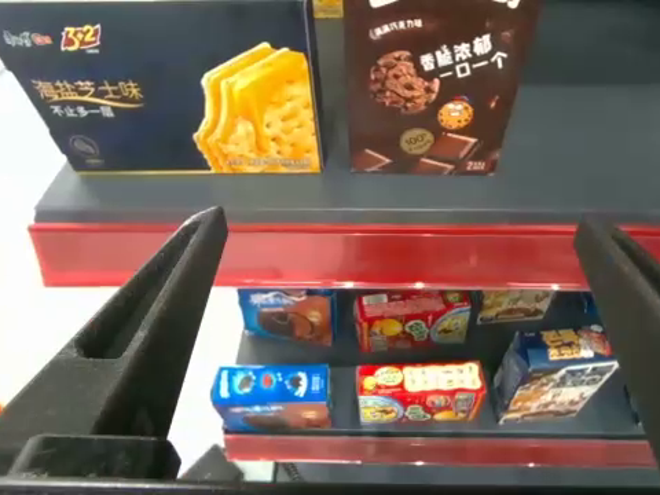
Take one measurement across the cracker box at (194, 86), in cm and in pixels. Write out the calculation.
Actual size ≈ 16.9 cm
Endpoints: (22, 86), (314, 86)
Size in pixels = 314 - 22 = 292 px
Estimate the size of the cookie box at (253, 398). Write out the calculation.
Actual size ≈ 13.9 cm
Endpoints: (212, 399), (329, 397)
Size in pixels = sqrt((329 - 212)^2 + (399 - 397)^2) = 117 px
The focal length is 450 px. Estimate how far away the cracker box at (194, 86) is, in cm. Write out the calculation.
Distance = focal length * actual size / size in pixels = 450 * 16.9 / 292 = 26.0 cm
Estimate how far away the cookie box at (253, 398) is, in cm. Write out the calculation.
Distance = focal length * actual size / size in pixels = 450 * 13.9 / 117 = 53.5 cm
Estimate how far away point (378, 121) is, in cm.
26.7
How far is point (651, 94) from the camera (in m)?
0.342
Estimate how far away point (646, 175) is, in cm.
28.8
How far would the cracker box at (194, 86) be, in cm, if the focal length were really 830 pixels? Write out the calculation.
Distance = focal length * actual size / size in pixels = 830 * 16.9 / 292 = 48.0 cm
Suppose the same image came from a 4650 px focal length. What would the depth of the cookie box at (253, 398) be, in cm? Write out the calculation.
Distance = focal length * actual size / size in pixels = 4650 * 13.9 / 117 = 552.4 cm
